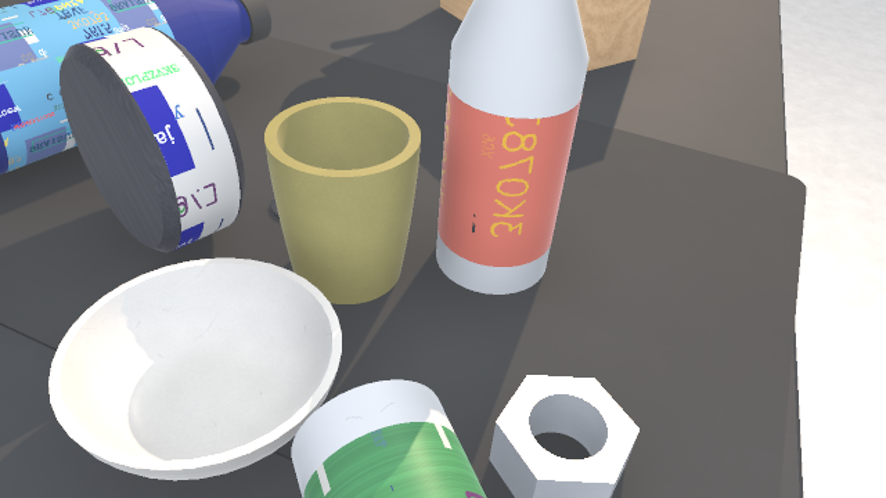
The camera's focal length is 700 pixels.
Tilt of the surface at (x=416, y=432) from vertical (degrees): 71
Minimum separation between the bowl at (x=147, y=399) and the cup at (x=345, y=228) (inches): 0.5
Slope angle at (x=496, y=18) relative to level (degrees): 68
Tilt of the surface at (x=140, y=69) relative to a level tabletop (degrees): 23
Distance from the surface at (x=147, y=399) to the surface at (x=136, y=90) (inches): 4.1
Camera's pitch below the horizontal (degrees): 40
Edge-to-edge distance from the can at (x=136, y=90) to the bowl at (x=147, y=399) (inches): 0.7
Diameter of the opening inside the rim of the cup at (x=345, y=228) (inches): 1.9
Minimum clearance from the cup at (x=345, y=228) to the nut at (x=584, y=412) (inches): 2.9
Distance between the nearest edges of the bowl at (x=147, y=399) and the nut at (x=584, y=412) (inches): 2.0
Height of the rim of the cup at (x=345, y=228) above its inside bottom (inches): 2.3
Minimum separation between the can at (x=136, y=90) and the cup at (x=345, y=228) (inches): 0.5
